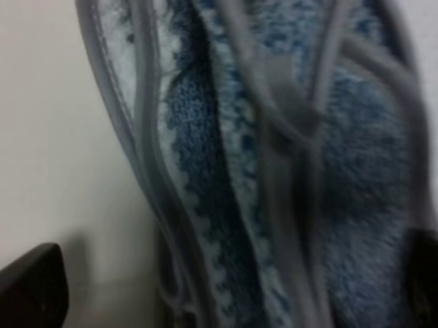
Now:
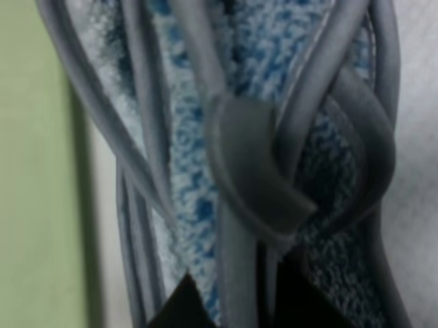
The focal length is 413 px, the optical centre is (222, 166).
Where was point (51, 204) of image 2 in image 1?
out of view
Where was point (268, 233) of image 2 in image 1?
moved
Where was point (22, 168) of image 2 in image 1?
out of view
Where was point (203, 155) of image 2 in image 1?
moved
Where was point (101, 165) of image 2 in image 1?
out of view
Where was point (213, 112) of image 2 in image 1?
moved
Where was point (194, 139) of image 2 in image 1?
moved
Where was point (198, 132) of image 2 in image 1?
moved
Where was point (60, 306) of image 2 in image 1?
out of view
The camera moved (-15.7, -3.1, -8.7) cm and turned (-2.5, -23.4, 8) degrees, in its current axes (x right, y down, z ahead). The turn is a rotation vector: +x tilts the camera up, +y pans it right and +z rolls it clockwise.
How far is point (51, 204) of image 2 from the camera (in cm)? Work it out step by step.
In image 1: out of view, so can't triangulate
Depth by eye: about 18.6 cm
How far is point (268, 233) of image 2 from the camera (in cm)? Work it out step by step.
In image 1: it moved, so can't triangulate
Depth by eye: about 8.4 cm
